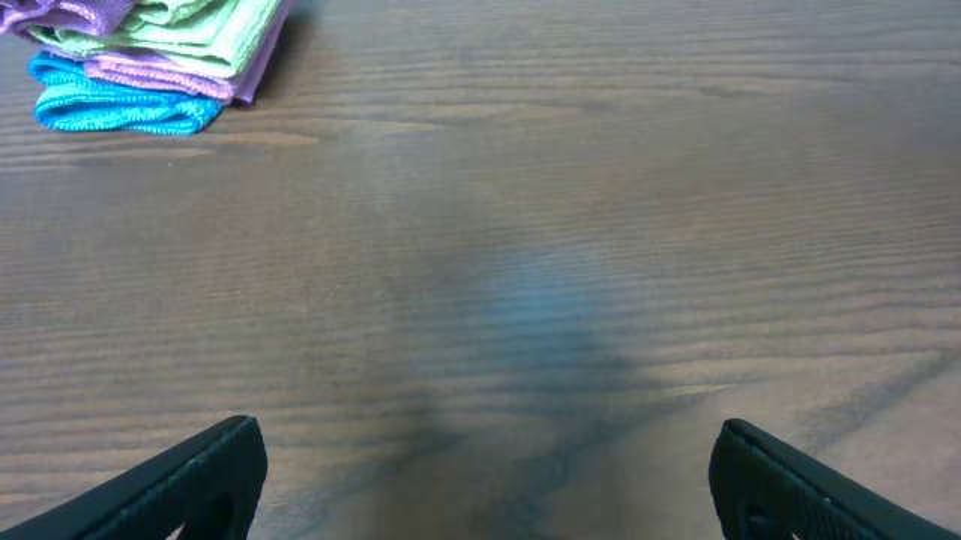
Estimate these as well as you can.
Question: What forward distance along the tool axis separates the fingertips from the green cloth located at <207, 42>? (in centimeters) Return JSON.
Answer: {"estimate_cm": 21.2}

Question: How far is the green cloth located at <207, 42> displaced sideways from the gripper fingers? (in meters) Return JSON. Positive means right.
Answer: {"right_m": -0.146}

